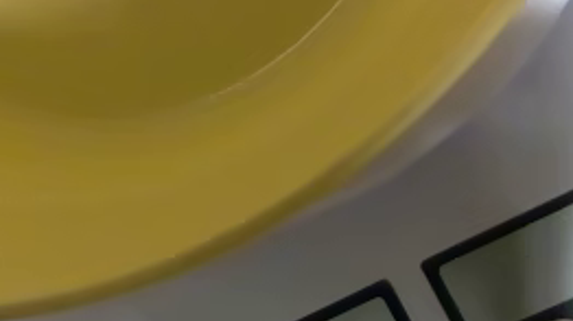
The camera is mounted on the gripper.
Taking 10 cm as the threshold, is the spot at pixel (36, 247) beyond it from the camera? Answer: No
Give an estimate of the distance between the spot at pixel (412, 184) and the spot at pixel (331, 62). Measure in cm. Answer: 3.4
Which one is closer up, the spot at pixel (412, 184) or the spot at pixel (331, 62)? Answer: spot at pixel (331, 62)
Find the depth of the spot at pixel (108, 319). Measure in cm. Answer: 11.9
What depth would a depth sensor at the camera report for the spot at pixel (501, 204), in cm? Answer: 11.0
Quick one: depth of the spot at pixel (346, 53), in cm? Answer: 8.2
At what distance from the camera does the spot at pixel (189, 42) appear, in cm? Answer: 9.5
